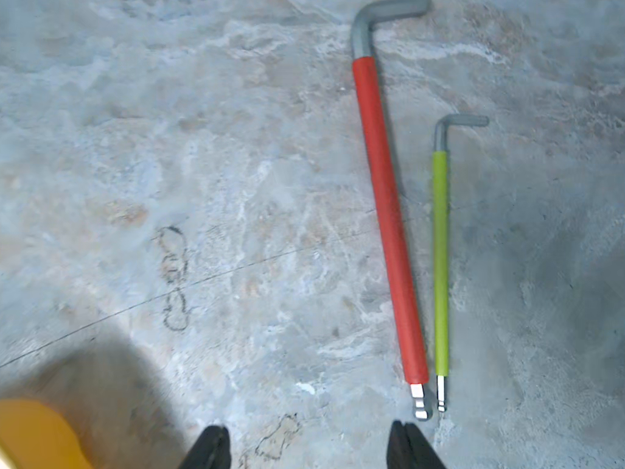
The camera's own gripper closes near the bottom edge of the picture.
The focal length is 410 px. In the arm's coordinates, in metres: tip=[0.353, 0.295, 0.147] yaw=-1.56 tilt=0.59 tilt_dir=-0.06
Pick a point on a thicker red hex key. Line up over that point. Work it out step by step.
Thicker red hex key: at (388, 219)
Going straight down, the gripper lands at: (290, 341)
Offset right in the picture ≈ 0.055 m
Offset up in the picture ≈ 0.065 m
Picture right, in the arm's axes = (cos(yaw), sin(yaw)) = (cos(-1.56), sin(-1.56)) = (0.011, -1.000)
Picture up, in the arm's axes = (-sin(yaw), cos(yaw)) = (1.000, 0.011)
Move = offset right × picture right + offset up × picture up = 0.055 × (0.011, -1.000) + 0.065 × (1.000, 0.011) = (0.066, -0.054) m
New position = tip + move = (0.353, 0.295) + (0.066, -0.054) = (0.419, 0.241) m
Length of the move = √(0.066² + (-0.054)²) = 0.085 m
Lined up before the move (within 0.02 m)? 0.085 ≥ 0.02, so no
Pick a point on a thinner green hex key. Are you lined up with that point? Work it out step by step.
Thinner green hex key: at (441, 264)
Going straight down, the gripper lands at: (290, 341)
Offset right in the picture ≈ 0.086 m
Offset up in the picture ≈ 0.042 m
Picture right, in the arm's axes = (cos(yaw), sin(yaw)) = (cos(-1.56), sin(-1.56)) = (0.011, -1.000)
Picture up, in the arm's axes = (-sin(yaw), cos(yaw)) = (1.000, 0.011)
Move = offset right × picture right + offset up × picture up = 0.086 × (0.011, -1.000) + 0.042 × (1.000, 0.011) = (0.043, -0.086) m
New position = tip + move = (0.353, 0.295) + (0.043, -0.086) = (0.396, 0.209) m
Length of the move = √(0.043² + (-0.086)²) = 0.096 m
Lined up (within 0.02 m)? 0.096 ≥ 0.02, so no
